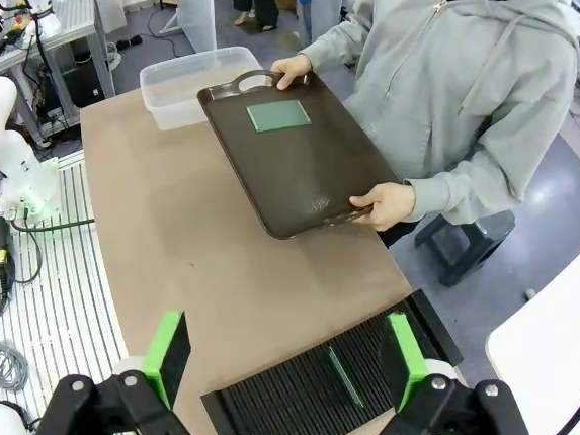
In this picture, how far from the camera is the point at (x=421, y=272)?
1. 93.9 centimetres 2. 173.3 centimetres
2.
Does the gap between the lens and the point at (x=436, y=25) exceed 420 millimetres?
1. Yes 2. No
1.
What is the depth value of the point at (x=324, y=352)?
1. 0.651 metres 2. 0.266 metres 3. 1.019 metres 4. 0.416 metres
1.
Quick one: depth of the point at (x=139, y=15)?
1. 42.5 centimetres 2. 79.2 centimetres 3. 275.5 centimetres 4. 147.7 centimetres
3.
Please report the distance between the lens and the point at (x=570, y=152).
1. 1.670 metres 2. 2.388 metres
2.
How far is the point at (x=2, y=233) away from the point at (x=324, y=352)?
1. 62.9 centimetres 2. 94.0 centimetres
2.
